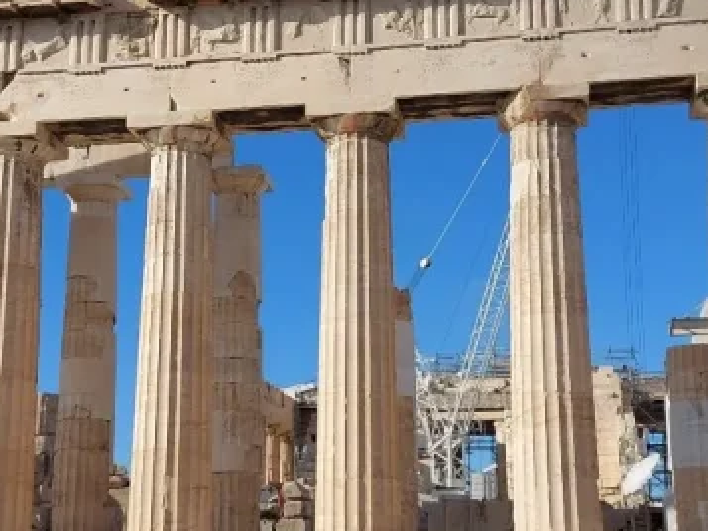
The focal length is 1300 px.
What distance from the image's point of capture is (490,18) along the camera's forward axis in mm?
22929

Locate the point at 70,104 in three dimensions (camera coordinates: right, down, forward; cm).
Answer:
(-522, -298, 2396)

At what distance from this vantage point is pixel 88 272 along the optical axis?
2831 cm

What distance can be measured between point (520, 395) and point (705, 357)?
24.2 feet

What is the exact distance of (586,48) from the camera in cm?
2243

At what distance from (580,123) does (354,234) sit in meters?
4.34

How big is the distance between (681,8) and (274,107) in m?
7.22

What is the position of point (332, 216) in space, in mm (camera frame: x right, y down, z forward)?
(-383, -847, 22762)

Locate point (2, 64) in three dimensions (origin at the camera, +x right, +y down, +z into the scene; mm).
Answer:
(-6612, -3790, 24490)

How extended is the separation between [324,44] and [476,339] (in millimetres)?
49698

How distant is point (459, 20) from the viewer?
905 inches

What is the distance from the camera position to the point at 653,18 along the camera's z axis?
73.4ft

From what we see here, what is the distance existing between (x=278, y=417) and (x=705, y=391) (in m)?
19.0

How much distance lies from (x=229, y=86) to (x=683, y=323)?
1460cm

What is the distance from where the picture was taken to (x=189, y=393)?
22280 millimetres

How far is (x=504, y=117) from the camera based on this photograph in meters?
23.0

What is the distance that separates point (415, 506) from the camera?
24365mm

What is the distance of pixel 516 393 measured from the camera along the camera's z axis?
21335 mm
